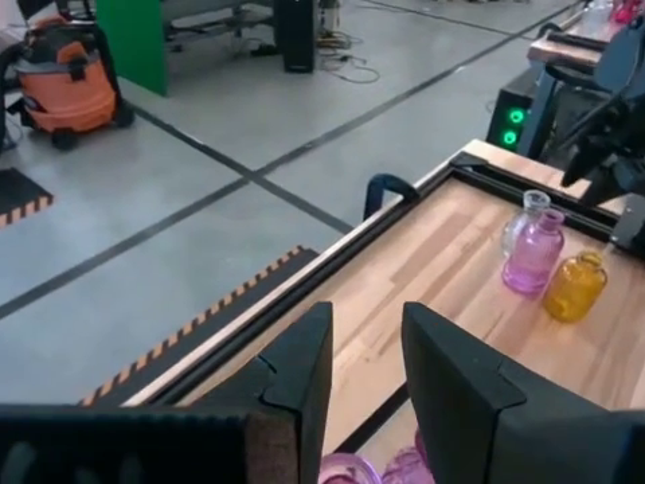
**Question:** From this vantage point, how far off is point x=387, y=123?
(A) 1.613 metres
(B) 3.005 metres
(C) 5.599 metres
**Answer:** B

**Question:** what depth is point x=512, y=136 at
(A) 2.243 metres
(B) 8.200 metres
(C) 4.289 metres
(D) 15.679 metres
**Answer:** A

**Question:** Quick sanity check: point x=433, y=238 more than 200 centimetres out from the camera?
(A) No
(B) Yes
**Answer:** A

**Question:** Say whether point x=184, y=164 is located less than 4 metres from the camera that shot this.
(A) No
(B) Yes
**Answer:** B

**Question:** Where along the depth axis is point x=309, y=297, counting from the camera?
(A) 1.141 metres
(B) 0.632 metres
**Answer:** B

